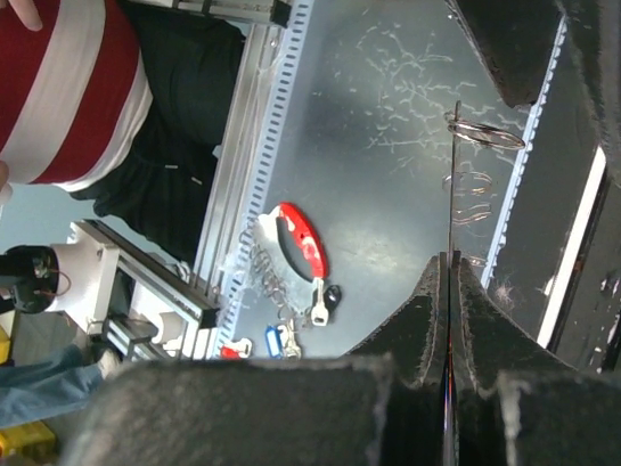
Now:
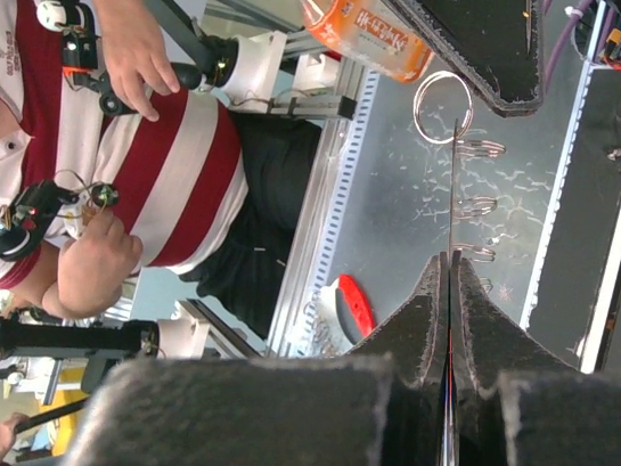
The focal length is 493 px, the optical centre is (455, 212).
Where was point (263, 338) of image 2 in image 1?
[184, 262]
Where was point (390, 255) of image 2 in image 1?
[340, 185]
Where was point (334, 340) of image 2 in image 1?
[277, 270]
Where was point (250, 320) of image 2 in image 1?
[163, 241]
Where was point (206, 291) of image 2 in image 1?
[107, 210]
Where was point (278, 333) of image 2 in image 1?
[207, 260]
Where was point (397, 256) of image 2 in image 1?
[348, 187]
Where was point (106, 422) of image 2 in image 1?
on the gripper
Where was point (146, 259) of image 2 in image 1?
[25, 177]
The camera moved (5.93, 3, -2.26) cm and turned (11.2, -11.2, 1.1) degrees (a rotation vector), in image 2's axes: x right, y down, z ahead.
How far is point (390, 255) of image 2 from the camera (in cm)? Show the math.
Match in image 1: (340, 185)
Lens distortion: small
Without the rotation = (340, 185) rotated by (-11.2, 11.2, -1.1) degrees = (439, 283)
Disparity in x = 439 - 390 = 49 px
Pixels from centre = 439 - 455 = -16 px
Depth = (focal length * move right - pixels from centre * move ahead) / disparity = (493 * 5.93 - (-16) * (-2.26)) / 49 = (2923.49 - 36.16) / 49 = 2887.33 / 49 = 58.9 cm
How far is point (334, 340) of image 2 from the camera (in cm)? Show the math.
Match in image 1: (277, 270)
Lens distortion: small
Without the rotation = (277, 270) rotated by (-11.2, 11.2, -1.1) degrees = (377, 369)
Disparity in x = 377 - 334 = 43 px
Pixels from centre = 377 - 455 = -78 px
Depth = (focal length * move right - pixels from centre * move ahead) / disparity = (493 * 5.93 - (-78) * (-2.26)) / 43 = (2923.49 - 176.28) / 43 = 2747.21 / 43 = 63.9 cm
